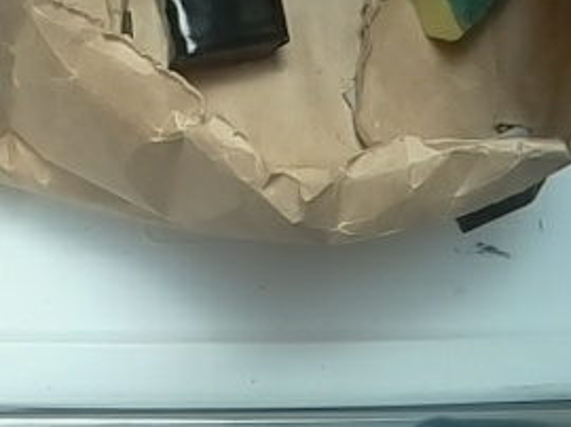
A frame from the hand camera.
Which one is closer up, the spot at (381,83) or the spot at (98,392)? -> the spot at (98,392)
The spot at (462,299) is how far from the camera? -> approx. 11.9 inches
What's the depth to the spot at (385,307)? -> approx. 11.6 inches
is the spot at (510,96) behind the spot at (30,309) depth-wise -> yep
